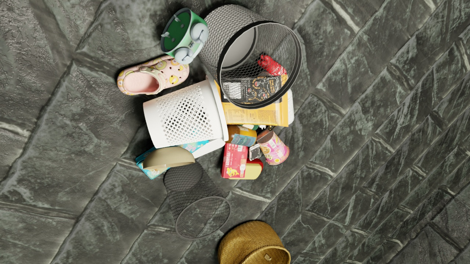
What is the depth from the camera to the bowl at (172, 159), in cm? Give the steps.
Opposite edges: (143, 161), (193, 156)
True span across the line of sight ≈ 14.9 cm
Span in the image = sqrt((193 - 143)^2 + (161 - 156)^2) = 50 px
Focal length ≈ 340 px
Distance = focal length * true span / span in the image = 340 * 14.9 / 50 = 101.3 cm
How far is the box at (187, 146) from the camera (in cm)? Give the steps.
Opposite edges: (149, 178), (208, 140)
True span across the line of sight ≈ 22.6 cm
Span in the image = sqrt((208 - 149)^2 + (178 - 140)^2) = 70 px
Distance = focal length * true span / span in the image = 340 * 22.6 / 70 = 109.8 cm
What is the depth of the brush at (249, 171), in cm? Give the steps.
Opposite edges: (223, 177), (257, 177)
True span across the line of sight ≈ 12.8 cm
Span in the image = 257 - 223 = 34 px
Distance = focal length * true span / span in the image = 340 * 12.8 / 34 = 128.0 cm
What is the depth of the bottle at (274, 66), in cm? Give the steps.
Opposite edges: (260, 55), (286, 74)
True span across the line of sight ≈ 10.3 cm
Span in the image = sqrt((286 - 260)^2 + (74 - 55)^2) = 32 px
Distance = focal length * true span / span in the image = 340 * 10.3 / 32 = 109.4 cm
